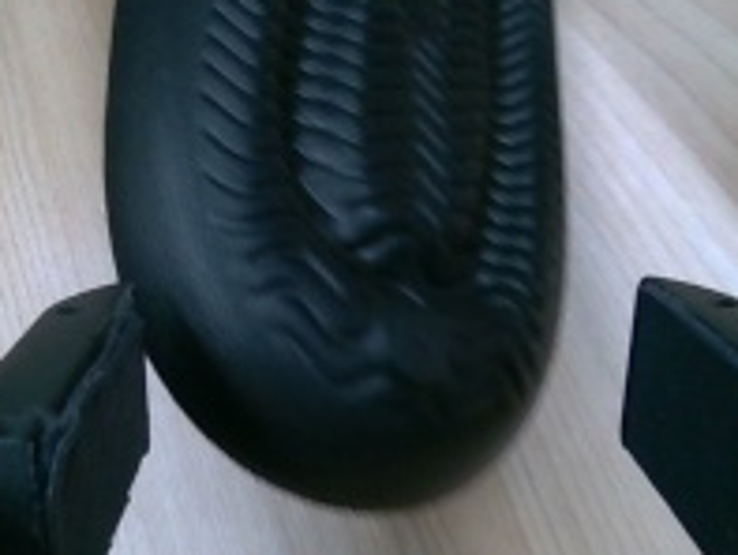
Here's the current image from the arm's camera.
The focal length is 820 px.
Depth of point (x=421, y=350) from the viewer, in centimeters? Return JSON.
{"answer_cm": 12.9}
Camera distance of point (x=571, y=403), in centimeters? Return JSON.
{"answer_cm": 17.7}
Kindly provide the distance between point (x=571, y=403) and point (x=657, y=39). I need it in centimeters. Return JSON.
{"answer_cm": 10.2}
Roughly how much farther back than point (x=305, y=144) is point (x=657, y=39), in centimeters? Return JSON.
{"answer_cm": 8.2}
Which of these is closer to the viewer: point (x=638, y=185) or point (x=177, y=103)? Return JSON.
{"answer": "point (x=177, y=103)"}
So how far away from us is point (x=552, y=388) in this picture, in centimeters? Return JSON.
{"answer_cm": 17.9}
